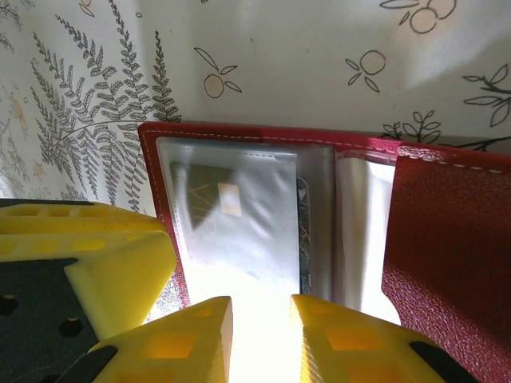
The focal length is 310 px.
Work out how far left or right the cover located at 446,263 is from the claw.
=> 43 millimeters to the right
